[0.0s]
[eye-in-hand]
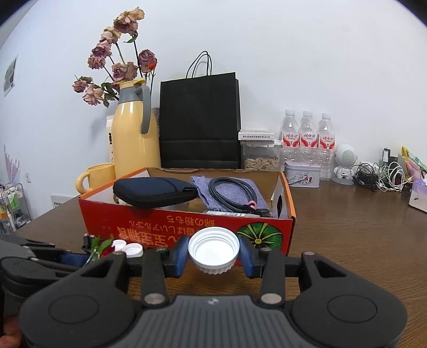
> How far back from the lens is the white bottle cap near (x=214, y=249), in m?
0.131
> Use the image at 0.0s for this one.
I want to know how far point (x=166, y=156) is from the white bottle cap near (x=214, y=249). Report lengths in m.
0.542
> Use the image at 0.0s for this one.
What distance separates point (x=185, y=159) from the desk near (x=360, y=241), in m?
0.521
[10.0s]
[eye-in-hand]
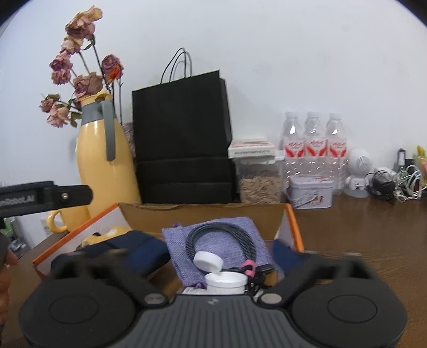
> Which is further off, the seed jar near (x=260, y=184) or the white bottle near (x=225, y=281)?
seed jar
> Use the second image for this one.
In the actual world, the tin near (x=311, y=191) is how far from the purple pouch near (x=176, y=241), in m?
0.329
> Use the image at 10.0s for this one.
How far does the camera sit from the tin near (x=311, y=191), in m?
0.415
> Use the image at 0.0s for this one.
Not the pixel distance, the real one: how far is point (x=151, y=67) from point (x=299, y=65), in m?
0.481
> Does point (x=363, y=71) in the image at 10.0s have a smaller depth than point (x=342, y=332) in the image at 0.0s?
no
